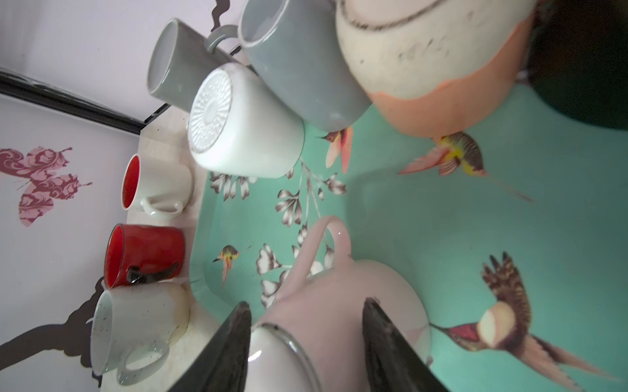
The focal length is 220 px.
Using a depth slice that isolates whichever of the grey mug located at (x=186, y=56) and the red mug located at (x=145, y=255) is nearer, would the slice exclude the red mug located at (x=145, y=255)?
Answer:
Yes.
To get the grey mug located at (x=186, y=56) out of the picture by the shortest sideways route, do I slide it right or left?
Answer:
Left.
With equal real widths, which would appear wider in the image: the red mug located at (x=145, y=255) or the grey mug located at (x=186, y=56)?
Answer:
The grey mug.
Which side of the gripper, left or right, faces toward the handle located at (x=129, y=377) in the camera image?
Answer:
Left.
If objects were handed over in order from the top of the image to the bottom, which of the red mug located at (x=145, y=255) or the handle would be handed over first?
Answer:
The red mug.
Is the grey mug located at (x=186, y=56) inside a full-height crop that spans from the image's right edge to the gripper?
Answer:
No.
